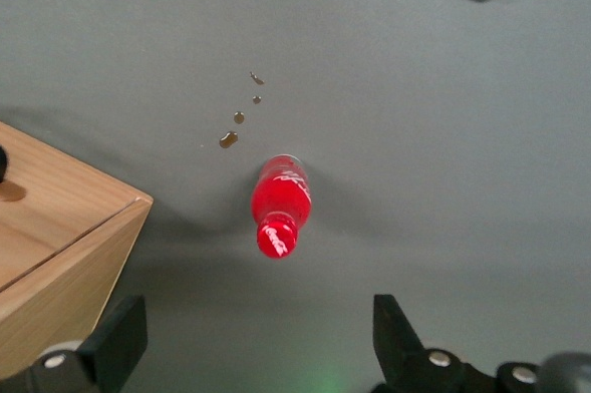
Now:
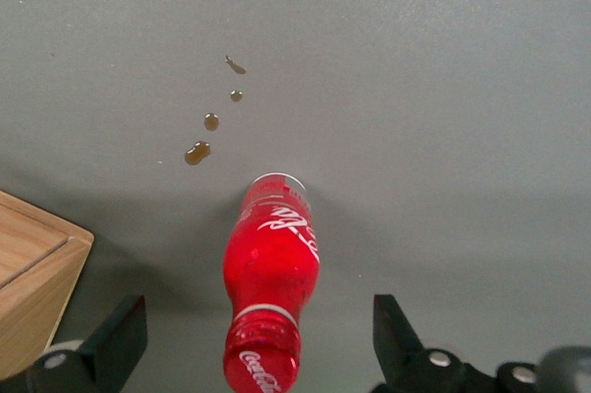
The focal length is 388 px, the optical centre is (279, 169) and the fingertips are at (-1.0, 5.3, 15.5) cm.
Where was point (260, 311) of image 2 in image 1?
[275, 214]
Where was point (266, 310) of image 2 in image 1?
[279, 214]
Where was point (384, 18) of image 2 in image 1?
[360, 47]
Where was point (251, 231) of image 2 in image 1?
[268, 181]
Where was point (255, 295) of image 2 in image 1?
[271, 208]
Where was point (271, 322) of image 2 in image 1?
[282, 218]
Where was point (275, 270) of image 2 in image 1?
[283, 199]
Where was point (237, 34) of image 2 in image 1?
[258, 57]
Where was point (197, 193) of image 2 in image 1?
[227, 169]
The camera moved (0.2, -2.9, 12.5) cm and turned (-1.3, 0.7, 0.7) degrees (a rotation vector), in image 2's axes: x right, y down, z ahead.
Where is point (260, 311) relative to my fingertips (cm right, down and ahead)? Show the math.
Same point in image 1: (275, 214)
Lens distortion: small
With the camera's turn undone = (275, 214) rotated by (1.3, -0.7, -0.7) degrees = (271, 205)
Parallax in y = 205 - 311 = -106 px
Pixels from centre = 205 - 169 = 36 px
Depth = (focal length · move down - pixels from centre · move ahead) / parallax = (388 · (-2.9) - 36 · 12.5) / (-106) = (-1125.2 - 450) / (-106) = -1575.2 / (-106) = 14.9 cm
Right of the camera = (x - centre x) · depth / focal length = (260 - 279) · 14.9 / 388 = -0.7 cm
Down from the camera = (y - centre y) · depth / focal length = (311 - 169) · 14.9 / 388 = 5.5 cm
From the fingertips = (right, down, depth) - fingertips = (-0.7, 5.5, 14.9) - (-1.0, 5.3, 15.5) = (0.3, 0.2, -0.6) cm
Is that point where the fingertips would close? yes
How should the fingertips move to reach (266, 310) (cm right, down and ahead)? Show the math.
Same point in image 1: (279, 214)
Lens distortion: small
With the camera's turn undone = (279, 214) rotated by (1.3, -0.7, -0.7) degrees = (275, 205)
Parallax in y = 205 - 310 = -105 px
Pixels from centre = 205 - 169 = 36 px
Depth = (focal length · move down - pixels from centre · move ahead) / parallax = (388 · (-2.9) - 36 · 12.5) / (-105) = (-1125.2 - 450) / (-105) = -1575.2 / (-105) = 15.0 cm
Right of the camera = (x - centre x) · depth / focal length = (266 - 279) · 15.0 / 388 = -0.5 cm
Down from the camera = (y - centre y) · depth / focal length = (310 - 169) · 15.0 / 388 = 5.5 cm
From the fingertips = (right, down, depth) - fingertips = (-0.5, 5.5, 15.0) - (-1.0, 5.3, 15.5) = (0.5, 0.2, -0.5) cm
Is that point where the fingertips would close? yes
